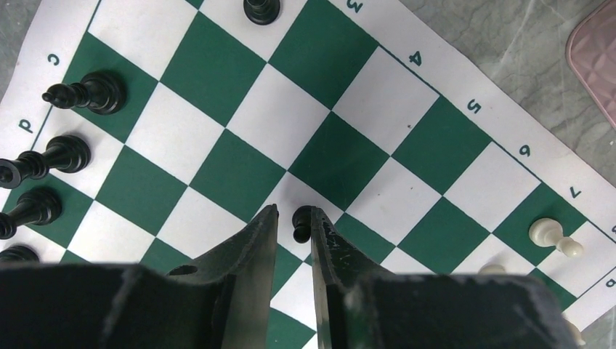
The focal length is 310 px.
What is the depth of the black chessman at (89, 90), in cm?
12.7
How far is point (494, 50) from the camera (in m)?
0.143
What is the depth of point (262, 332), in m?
0.106
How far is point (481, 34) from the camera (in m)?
0.141
